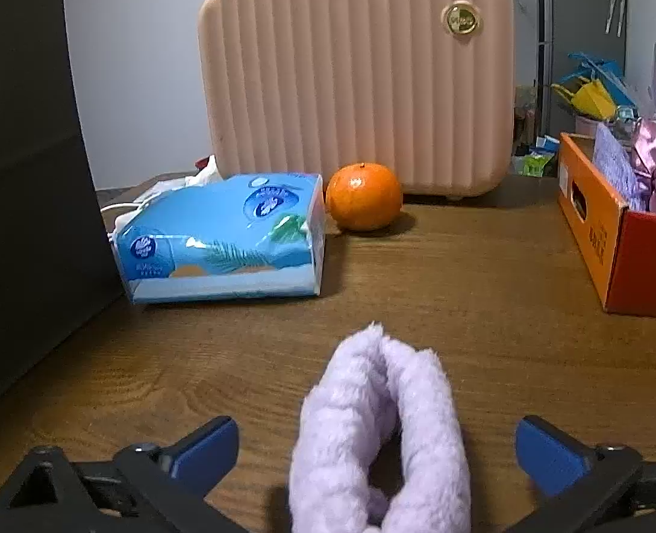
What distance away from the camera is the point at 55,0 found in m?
0.217

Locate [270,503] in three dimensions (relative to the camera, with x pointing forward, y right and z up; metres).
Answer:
(0.159, -0.025, -0.092)

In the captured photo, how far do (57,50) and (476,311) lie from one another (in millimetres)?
320

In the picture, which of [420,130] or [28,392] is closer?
[28,392]

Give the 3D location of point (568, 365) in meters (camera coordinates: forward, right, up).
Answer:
(0.206, 0.125, -0.050)

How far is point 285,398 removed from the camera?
212mm

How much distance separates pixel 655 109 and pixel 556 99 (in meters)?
0.744

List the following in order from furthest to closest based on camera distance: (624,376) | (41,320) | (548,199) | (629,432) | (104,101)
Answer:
(104,101)
(548,199)
(41,320)
(624,376)
(629,432)

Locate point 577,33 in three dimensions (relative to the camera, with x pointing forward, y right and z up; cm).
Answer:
(222.5, 148.5, 150.7)

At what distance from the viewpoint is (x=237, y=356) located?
0.806ft

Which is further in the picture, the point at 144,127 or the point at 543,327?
the point at 144,127

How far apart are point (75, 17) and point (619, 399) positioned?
3813 millimetres

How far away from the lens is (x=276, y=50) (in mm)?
389

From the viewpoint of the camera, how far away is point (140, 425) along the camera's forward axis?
0.669 feet

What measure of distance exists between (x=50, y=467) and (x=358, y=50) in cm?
38.4

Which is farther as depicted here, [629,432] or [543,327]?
[543,327]

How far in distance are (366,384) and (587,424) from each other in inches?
4.52

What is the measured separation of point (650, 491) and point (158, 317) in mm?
290

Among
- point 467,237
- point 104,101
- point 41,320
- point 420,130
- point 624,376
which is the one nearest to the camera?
point 624,376

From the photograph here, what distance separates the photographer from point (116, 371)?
245 mm

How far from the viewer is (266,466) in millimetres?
177

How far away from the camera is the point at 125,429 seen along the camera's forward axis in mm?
202

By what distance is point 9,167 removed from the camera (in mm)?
221
